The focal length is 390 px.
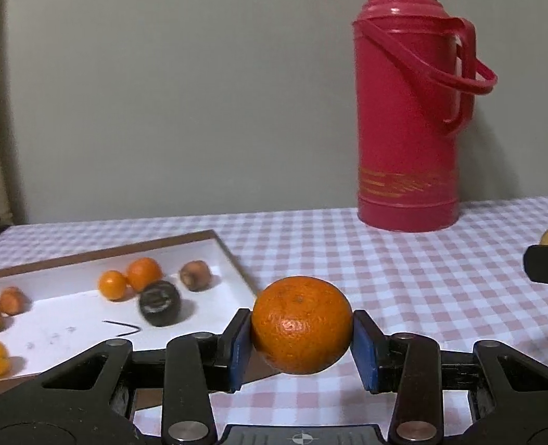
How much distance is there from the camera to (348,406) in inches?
8.90

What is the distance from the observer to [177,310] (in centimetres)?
33.6

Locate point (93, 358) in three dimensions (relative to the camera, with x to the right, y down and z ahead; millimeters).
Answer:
(-47, 35, 88)

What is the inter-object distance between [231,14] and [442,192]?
0.432 metres

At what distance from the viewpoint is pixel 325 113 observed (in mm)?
610

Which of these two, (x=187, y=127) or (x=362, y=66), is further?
(x=187, y=127)

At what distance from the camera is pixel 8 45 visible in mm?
609

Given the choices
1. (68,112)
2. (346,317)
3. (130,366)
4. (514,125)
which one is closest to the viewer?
(130,366)

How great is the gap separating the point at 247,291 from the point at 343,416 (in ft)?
0.449

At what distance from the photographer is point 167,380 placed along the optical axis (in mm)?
80

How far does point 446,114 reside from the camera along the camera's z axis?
1.469 feet

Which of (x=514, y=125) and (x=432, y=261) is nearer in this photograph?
(x=432, y=261)

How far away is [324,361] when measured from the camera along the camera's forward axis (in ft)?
0.434

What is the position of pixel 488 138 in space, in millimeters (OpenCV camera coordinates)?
(369, -148, 589)

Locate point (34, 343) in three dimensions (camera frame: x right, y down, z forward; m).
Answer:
(-0.225, 0.111, 0.301)

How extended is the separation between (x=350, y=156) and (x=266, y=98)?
0.167m

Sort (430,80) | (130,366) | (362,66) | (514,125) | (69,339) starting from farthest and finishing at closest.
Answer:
(514,125)
(362,66)
(430,80)
(69,339)
(130,366)

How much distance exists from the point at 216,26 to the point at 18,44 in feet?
1.413

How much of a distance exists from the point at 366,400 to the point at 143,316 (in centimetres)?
20.5

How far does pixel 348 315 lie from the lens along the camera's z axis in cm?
14.0

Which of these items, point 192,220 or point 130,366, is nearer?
point 130,366

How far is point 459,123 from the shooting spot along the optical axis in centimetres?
43.4

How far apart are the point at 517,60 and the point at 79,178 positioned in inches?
32.87
